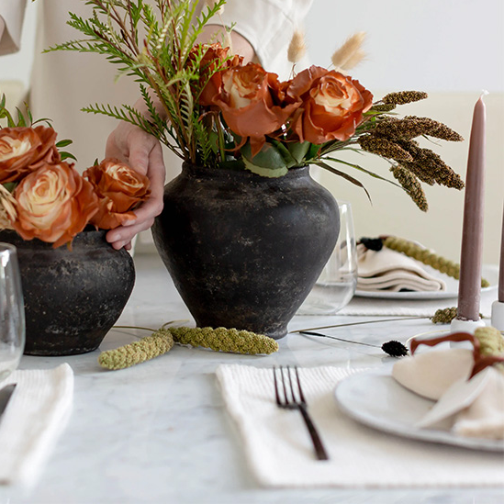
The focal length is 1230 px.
Q1. Which is at a greater distance from the camera, the large black vase at (246, 244) or the white ceramic plate at (431, 296)?
A1. The white ceramic plate

Q2. From the camera, how far is the mauve taper candle at (473, 219)?
A2. 1.23 m

Q3. Determine the distance from the mauve taper candle at (473, 219) to the large black vase at (246, 244).
A3. 0.23 m

Q4. Camera distance of the floral arrangement at (197, 72)?
A4. 1.25 m

Q5. I'd like the distance from the camera to pixel (123, 263).
A5. 1.25 m

Q6. What is the distance between the camera and pixel (55, 279)?
A6. 1.21 m

Q7. Camera-to-pixel (60, 208) range?
A7. 1.15 m

